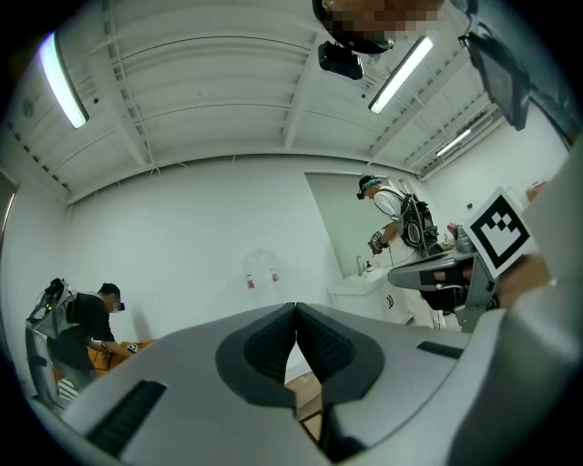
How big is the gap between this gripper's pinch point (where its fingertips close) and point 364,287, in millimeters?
1166

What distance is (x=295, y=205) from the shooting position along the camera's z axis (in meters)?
1.709

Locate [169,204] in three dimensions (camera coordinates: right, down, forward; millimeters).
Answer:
(-1442, -345, 1276)

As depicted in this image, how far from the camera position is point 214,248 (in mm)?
1288

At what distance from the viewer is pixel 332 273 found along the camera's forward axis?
1532 millimetres

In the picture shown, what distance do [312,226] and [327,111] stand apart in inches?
62.85

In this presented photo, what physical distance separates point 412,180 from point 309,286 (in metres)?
4.291

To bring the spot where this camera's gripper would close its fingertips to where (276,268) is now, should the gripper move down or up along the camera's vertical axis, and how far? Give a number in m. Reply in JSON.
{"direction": "down", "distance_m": 0.228}

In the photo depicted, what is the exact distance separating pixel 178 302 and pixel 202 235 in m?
0.724

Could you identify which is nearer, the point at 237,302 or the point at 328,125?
the point at 237,302

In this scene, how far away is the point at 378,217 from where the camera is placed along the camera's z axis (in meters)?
2.169

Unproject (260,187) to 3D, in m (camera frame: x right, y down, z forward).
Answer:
(-0.405, -0.592, 1.663)

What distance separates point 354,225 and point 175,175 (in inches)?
102.10

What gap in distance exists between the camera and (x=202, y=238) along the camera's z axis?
128.3 centimetres

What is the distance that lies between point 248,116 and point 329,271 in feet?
6.899

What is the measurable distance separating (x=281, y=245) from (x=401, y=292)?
139.5 centimetres

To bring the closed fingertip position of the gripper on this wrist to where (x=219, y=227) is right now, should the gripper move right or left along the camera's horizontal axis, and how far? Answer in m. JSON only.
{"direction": "left", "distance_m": 0.800}

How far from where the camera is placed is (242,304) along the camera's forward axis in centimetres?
118.7

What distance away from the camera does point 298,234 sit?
158.5 centimetres

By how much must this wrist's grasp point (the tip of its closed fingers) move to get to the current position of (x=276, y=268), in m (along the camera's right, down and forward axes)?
(-0.141, 0.223, 0.969)

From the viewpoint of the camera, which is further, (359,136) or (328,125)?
(359,136)

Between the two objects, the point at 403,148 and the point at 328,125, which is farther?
the point at 403,148

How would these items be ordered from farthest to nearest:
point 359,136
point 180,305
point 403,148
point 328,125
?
point 403,148
point 359,136
point 328,125
point 180,305

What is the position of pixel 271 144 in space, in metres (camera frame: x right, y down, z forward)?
(-0.298, -1.266, 1.730)

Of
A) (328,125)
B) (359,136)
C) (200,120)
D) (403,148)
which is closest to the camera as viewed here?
(200,120)

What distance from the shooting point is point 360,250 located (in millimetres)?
1788

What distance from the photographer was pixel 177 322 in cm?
94.0
